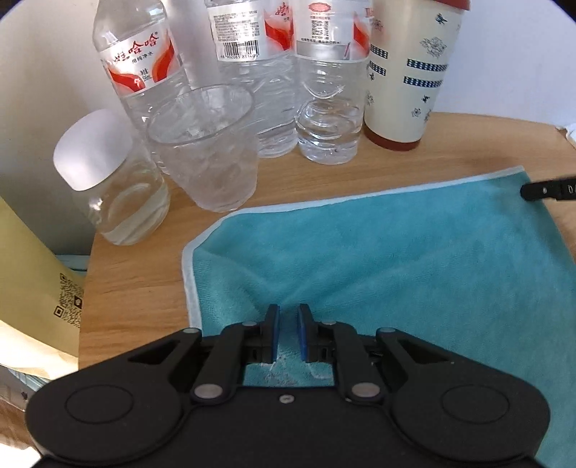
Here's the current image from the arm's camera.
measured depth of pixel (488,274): 17.2 cm.
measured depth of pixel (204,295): 17.2 cm.
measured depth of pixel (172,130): 17.4 cm.
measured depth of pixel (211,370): 6.6 cm.
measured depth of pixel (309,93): 18.7 cm.
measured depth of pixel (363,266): 18.4 cm.
